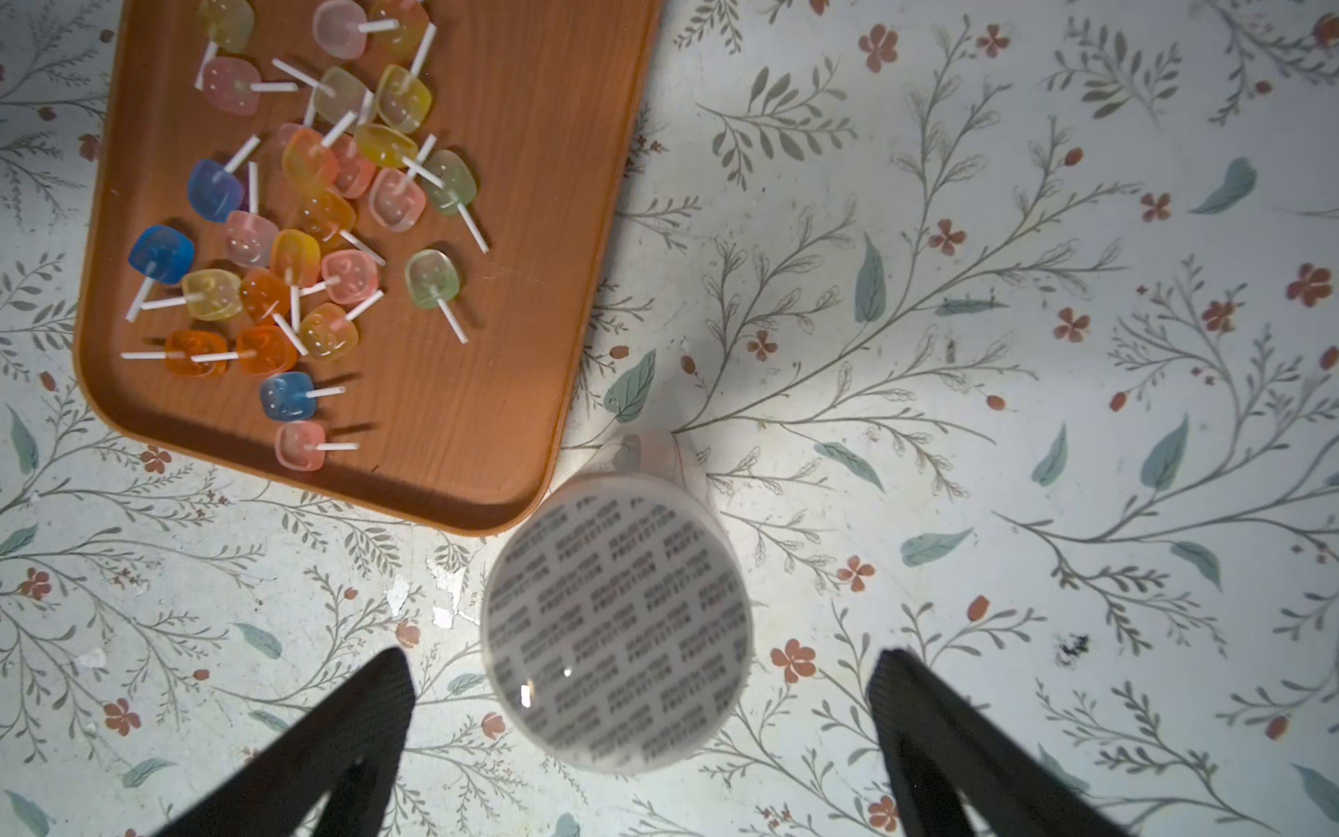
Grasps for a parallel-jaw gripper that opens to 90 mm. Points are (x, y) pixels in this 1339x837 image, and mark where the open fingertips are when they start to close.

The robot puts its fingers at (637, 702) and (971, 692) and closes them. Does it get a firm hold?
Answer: No

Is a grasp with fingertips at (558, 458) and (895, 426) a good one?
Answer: No

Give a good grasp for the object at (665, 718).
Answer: [[489, 526], [773, 612]]

